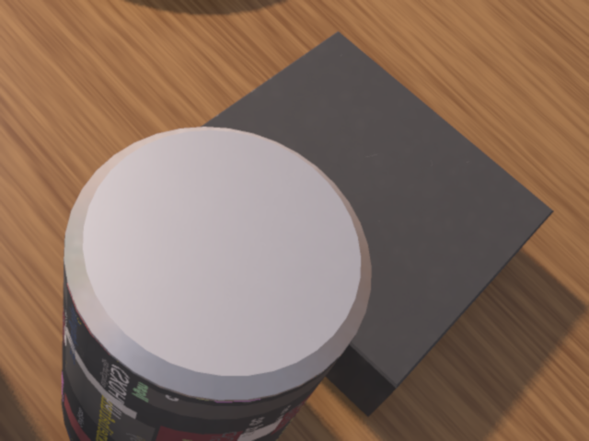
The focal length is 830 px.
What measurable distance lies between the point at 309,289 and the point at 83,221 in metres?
0.05

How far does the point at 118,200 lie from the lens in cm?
19.5

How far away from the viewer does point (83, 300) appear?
183 millimetres

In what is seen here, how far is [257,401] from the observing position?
0.604ft

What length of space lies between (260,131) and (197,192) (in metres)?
0.12

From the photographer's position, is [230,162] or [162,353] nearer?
[162,353]

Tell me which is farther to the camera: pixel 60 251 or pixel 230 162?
pixel 60 251

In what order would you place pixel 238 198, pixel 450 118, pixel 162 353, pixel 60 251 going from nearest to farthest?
pixel 162 353 < pixel 238 198 < pixel 60 251 < pixel 450 118

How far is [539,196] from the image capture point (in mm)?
375

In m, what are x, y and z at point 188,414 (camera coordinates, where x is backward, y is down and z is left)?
(-0.189, 0.044, 0.024)

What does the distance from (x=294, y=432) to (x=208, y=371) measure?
4.79 inches

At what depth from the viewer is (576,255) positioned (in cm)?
36.3

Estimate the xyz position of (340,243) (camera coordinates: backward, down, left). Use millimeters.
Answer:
(-204, 6, -11)

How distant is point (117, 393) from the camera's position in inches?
7.68

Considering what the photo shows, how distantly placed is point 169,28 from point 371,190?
0.13 metres

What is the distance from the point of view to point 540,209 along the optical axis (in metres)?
0.33

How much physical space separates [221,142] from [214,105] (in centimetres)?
15.1

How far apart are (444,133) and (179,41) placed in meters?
0.13

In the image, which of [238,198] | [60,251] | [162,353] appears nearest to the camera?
[162,353]

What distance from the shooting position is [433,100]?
1.281 feet

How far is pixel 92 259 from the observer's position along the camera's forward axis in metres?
0.19

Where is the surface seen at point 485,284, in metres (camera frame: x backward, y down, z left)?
(-0.304, 0.023, -0.070)

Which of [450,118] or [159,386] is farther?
[450,118]
